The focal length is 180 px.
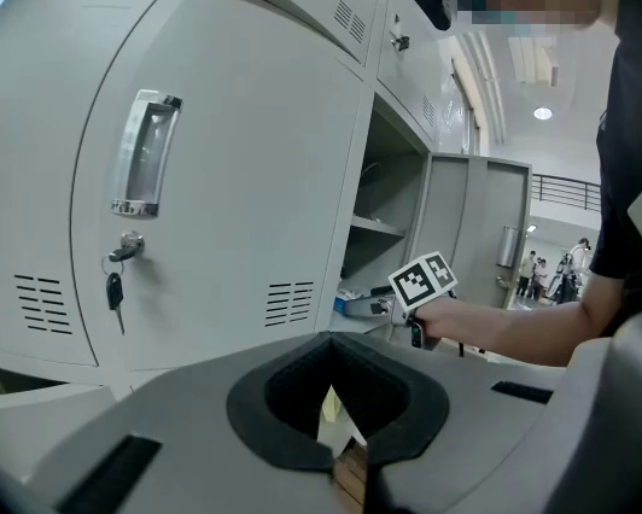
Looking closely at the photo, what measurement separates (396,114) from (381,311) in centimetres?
37.8

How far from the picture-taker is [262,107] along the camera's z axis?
0.494 ft

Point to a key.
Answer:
(116, 290)

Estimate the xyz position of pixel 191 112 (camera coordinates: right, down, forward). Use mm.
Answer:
(-117, -126, 115)

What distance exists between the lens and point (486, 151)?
3493 millimetres

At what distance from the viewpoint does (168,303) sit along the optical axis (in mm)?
148

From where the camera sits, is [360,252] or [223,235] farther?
[360,252]

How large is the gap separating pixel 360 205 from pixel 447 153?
330 mm

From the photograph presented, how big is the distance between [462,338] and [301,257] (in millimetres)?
287

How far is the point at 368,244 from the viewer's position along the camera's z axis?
60.6cm

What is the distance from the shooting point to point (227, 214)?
165 millimetres

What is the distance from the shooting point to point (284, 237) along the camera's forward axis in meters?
0.210

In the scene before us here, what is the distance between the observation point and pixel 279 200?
19.5 cm

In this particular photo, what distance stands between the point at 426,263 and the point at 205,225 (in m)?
0.294

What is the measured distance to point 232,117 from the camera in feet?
0.453

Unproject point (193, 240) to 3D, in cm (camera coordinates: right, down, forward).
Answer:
(-11.9, -1.4, 15.1)

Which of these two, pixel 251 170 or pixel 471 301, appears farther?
pixel 471 301
